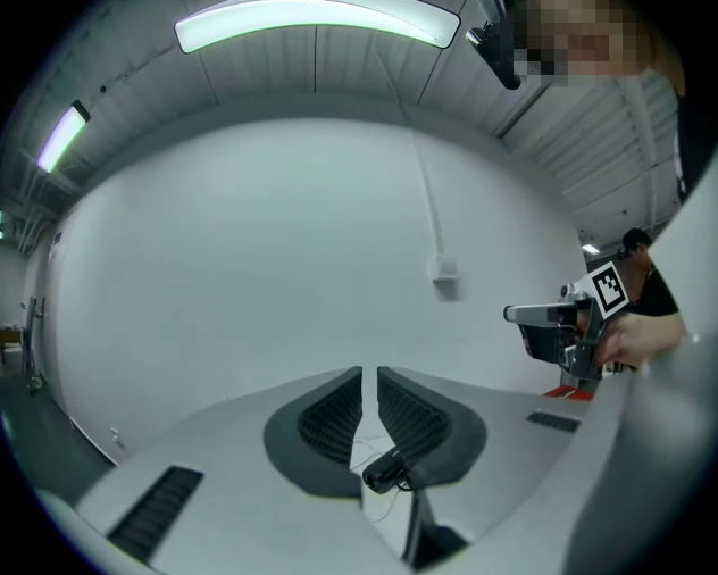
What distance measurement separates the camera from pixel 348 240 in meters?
0.57

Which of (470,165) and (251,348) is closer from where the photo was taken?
(251,348)

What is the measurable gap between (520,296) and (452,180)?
67.9 cm

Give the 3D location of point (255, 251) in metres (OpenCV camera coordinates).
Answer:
(-0.349, -0.119, 0.520)

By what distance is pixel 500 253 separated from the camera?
2.224ft

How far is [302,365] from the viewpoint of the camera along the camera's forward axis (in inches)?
19.12

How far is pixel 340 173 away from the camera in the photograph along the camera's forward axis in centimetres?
61.7

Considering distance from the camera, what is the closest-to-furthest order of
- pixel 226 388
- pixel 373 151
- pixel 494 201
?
pixel 226 388 < pixel 373 151 < pixel 494 201

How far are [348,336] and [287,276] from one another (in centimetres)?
26.9

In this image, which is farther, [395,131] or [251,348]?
[395,131]

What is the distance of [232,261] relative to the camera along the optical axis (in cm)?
50.2

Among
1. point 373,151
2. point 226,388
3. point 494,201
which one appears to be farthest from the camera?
point 494,201

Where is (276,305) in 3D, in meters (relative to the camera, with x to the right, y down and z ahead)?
(-0.257, 0.055, 0.504)

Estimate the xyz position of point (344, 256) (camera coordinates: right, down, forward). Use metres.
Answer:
(-0.047, -0.104, 0.562)

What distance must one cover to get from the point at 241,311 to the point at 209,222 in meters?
0.38

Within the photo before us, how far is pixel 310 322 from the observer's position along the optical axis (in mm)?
512

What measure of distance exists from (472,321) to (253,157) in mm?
1151

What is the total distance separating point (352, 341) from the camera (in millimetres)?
521

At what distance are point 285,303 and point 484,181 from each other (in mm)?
1196

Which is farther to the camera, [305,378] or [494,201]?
[494,201]

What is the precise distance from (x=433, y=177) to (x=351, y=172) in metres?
0.39

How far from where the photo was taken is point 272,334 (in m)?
0.49

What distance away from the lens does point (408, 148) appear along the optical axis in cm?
70.5
